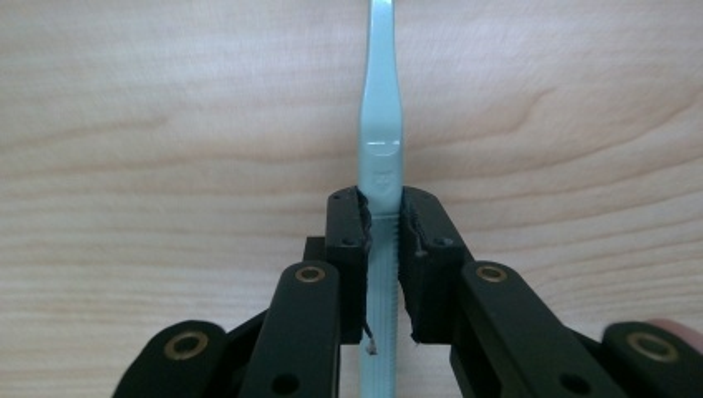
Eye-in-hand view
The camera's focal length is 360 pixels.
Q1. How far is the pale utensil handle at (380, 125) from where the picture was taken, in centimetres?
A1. Depth: 9.0 centimetres.

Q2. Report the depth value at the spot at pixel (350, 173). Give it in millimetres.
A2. Approximately 130 millimetres.

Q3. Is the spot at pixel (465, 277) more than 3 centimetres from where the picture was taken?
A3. yes

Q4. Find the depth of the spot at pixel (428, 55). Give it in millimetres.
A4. Around 121 millimetres.

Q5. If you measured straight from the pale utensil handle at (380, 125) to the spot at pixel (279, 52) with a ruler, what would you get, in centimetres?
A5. Roughly 5.7 centimetres in a straight line.

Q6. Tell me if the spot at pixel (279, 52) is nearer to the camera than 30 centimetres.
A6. yes

